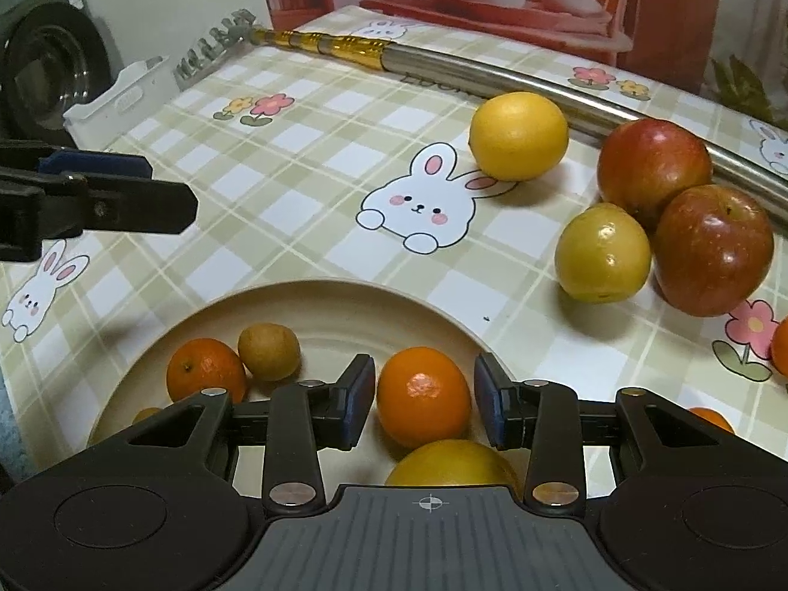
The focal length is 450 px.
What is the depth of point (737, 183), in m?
0.240
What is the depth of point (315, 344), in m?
0.201
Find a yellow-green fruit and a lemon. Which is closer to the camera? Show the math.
Yellow-green fruit: pixel (601, 253), depth ≈ 18.6 cm
Lemon: pixel (519, 136), depth ≈ 24.5 cm
Depths: 18.6 < 24.5
Closer: yellow-green fruit
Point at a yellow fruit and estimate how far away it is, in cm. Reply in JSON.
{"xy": [451, 463], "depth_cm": 12.2}
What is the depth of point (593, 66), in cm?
39.7
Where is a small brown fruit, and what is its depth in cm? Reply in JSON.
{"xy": [270, 352], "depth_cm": 18.0}
